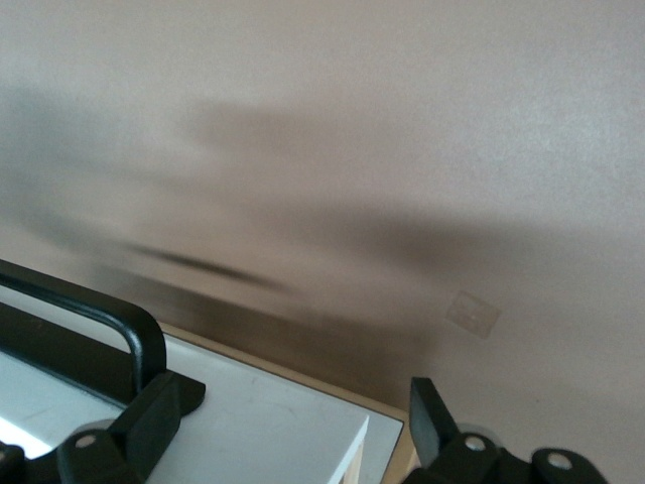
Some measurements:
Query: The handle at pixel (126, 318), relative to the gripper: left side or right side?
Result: Left.
